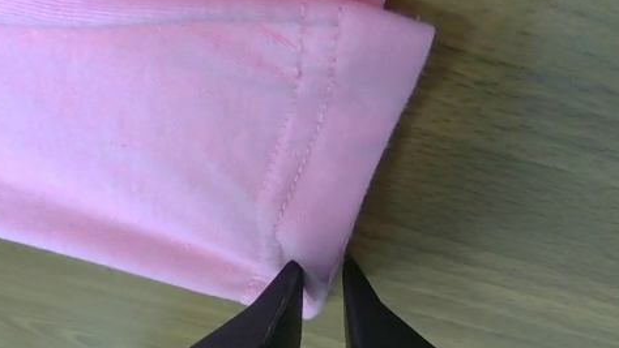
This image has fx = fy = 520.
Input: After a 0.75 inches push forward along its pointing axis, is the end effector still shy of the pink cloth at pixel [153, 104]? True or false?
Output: False
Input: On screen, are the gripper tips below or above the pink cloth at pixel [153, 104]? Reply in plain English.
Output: In the 2D image, the gripper tips are below the pink cloth at pixel [153, 104].
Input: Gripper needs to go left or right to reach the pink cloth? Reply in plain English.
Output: With respect to the fingers, the pink cloth is located on the left.
